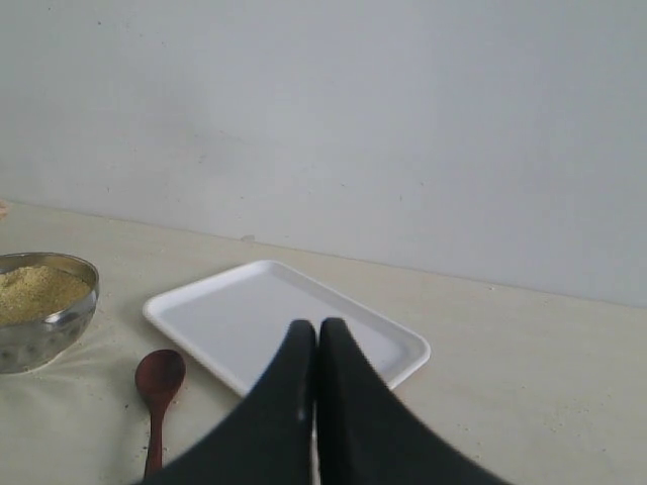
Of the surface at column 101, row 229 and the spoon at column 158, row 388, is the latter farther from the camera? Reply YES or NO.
NO
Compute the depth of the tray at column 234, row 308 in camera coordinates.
Roughly 0.557 m.
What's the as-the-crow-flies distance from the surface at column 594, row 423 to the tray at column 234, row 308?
0.367 m or so.
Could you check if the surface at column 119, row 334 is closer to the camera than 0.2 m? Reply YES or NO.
NO
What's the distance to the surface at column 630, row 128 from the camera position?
Its depth is about 0.572 m.
